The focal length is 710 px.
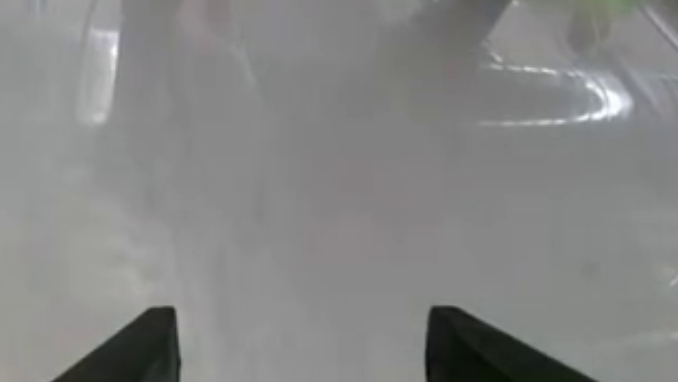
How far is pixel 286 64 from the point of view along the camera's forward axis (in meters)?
0.360

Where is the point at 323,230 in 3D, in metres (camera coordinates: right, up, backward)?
(-0.007, -0.016, -0.291)

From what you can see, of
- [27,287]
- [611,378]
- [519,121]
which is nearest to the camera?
[27,287]

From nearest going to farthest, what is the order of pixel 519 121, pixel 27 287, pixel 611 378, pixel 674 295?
pixel 27 287
pixel 611 378
pixel 674 295
pixel 519 121

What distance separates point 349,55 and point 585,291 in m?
0.164

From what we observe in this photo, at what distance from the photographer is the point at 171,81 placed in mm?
321

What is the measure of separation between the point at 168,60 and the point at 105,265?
12.5 cm

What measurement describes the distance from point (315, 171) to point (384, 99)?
0.236 feet

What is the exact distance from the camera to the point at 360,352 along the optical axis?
0.256 m

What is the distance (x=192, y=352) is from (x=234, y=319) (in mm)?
21

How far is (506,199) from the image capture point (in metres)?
0.344

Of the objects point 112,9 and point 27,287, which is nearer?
point 27,287

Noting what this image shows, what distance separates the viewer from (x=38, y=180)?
0.257 meters

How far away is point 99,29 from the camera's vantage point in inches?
12.98

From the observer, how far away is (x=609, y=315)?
0.314 meters

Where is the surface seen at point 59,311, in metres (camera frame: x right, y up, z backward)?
(-0.093, -0.040, -0.224)

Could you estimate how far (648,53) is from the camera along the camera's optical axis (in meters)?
0.493

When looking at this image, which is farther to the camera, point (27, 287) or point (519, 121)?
point (519, 121)

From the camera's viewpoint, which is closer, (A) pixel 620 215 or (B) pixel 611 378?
(B) pixel 611 378

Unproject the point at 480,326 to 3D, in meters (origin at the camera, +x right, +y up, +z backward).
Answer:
(0.019, -0.019, -0.102)

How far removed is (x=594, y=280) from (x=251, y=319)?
16.0 centimetres

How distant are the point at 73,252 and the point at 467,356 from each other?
0.185 m

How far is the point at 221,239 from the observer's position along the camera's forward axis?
0.269m
